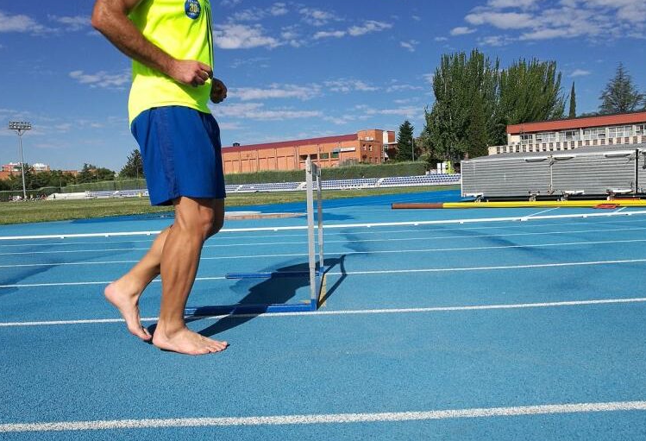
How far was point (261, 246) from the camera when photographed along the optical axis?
326 inches

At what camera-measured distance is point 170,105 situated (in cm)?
258

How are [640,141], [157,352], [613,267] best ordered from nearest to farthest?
[157,352], [613,267], [640,141]

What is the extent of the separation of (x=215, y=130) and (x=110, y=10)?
0.81 meters

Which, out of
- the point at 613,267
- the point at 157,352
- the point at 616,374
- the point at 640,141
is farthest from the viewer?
the point at 640,141

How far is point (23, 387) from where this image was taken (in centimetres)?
243

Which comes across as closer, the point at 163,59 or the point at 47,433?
the point at 47,433

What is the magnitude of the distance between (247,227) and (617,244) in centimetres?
780

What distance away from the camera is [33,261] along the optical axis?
7394mm

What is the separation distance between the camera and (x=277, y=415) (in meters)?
2.04

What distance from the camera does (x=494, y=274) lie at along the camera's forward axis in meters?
4.99

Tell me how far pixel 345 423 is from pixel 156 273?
1.68m

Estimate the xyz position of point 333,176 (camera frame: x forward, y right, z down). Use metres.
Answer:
(60.10, 1.29, -5.51)

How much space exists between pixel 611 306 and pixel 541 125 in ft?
161

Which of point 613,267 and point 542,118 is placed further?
point 542,118

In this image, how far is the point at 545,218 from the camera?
1111 centimetres

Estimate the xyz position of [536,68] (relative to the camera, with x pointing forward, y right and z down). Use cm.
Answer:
(5394, 2393, -1705)

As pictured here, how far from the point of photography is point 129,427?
77.5 inches

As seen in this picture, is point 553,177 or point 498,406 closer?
point 498,406

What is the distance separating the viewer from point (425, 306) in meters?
3.80

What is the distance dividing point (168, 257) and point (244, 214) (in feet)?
38.2

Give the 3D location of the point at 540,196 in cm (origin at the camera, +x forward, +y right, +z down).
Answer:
(1664, 753, -83)

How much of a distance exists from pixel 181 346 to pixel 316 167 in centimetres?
199
